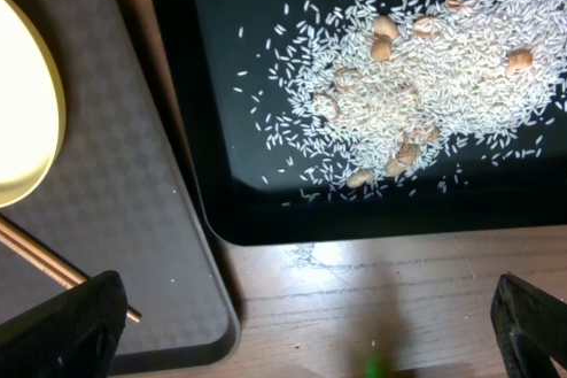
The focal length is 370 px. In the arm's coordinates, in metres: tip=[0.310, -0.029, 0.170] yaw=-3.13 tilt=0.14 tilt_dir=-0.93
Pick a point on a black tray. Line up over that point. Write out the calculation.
Black tray: pixel (526, 193)
Spot straight below the gripper: (326, 140)
Offset right in the image ~ 0.142 m
Offset up in the image ~ -0.033 m
Image right, in the arm's axes = (cos(yaw), sin(yaw)) = (cos(-3.13), sin(-3.13)) = (-1.000, -0.012)
Image up, in the arm's axes = (-sin(yaw), cos(yaw)) = (0.012, -1.000)
Move = offset right * image right + offset up * image up = 0.142 * (-1.000, -0.012) + (-0.033) * (0.012, -1.000) = (-0.142, 0.031) m
Goal = tip + move = (0.310, -0.029) + (-0.142, 0.031) = (0.168, 0.002) m
Length of the move = sqrt((-0.142)**2 + 0.031**2) = 0.145 m
Lined up already (within 0.02 m)? 0.145 >= 0.02, so no
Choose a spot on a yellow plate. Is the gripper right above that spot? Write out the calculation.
Yellow plate: pixel (2, 103)
Spot straight below the gripper: (326, 140)
Offset right in the image ~ -0.247 m
Offset up in the image ~ 0.021 m
Image right, in the arm's axes = (cos(yaw), sin(yaw)) = (cos(-3.13), sin(-3.13)) = (-1.000, -0.012)
Image up, in the arm's axes = (-sin(yaw), cos(yaw)) = (0.012, -1.000)
Move = offset right * image right + offset up * image up = -0.247 * (-1.000, -0.012) + 0.021 * (0.012, -1.000) = (0.247, -0.018) m
Goal = tip + move = (0.310, -0.029) + (0.247, -0.018) = (0.557, -0.047) m
Length of the move = sqrt(0.247**2 + (-0.018)**2) = 0.248 m
Lined up (within 0.02 m)? 0.248 >= 0.02, so no
